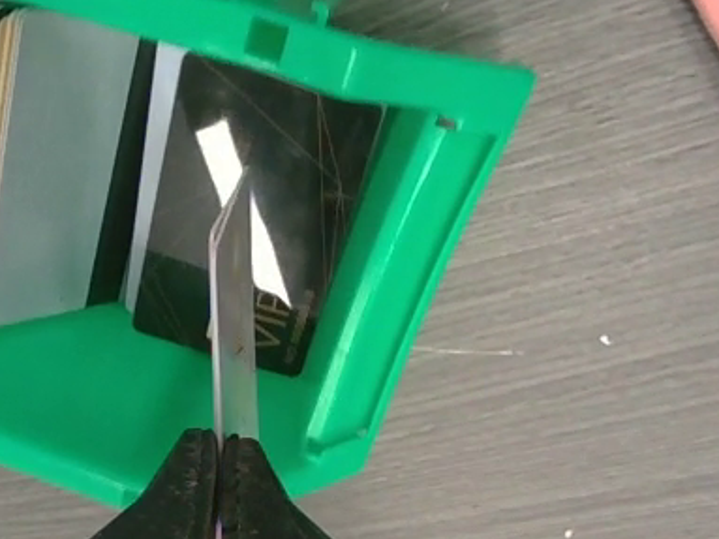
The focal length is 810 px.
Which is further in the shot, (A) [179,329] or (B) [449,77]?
(A) [179,329]

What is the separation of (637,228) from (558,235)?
0.067 feet

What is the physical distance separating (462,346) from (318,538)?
170 mm

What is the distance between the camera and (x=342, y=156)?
0.726 ft

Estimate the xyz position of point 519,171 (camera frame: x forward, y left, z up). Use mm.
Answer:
(235, -42, 26)

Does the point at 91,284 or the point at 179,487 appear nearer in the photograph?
the point at 179,487

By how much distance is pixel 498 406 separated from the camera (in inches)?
10.37

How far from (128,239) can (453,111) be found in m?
0.11

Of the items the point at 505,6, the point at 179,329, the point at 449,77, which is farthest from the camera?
the point at 179,329

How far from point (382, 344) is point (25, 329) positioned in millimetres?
101

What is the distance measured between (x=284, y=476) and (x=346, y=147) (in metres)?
0.09

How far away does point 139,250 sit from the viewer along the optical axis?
23.2cm

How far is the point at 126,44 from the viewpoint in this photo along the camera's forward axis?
20.4cm

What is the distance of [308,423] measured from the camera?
0.726 feet

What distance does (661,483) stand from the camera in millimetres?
271

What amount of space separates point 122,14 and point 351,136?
87 millimetres

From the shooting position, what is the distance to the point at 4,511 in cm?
29.3

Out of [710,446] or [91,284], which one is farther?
[710,446]

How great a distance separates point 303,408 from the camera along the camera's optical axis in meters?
0.23

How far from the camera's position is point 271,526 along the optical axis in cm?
9.1

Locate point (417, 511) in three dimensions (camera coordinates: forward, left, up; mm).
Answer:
(281, -19, -84)

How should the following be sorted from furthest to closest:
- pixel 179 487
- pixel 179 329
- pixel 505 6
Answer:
pixel 179 329 > pixel 505 6 > pixel 179 487

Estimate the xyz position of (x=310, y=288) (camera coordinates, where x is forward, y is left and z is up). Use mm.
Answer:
(235, 15, -6)
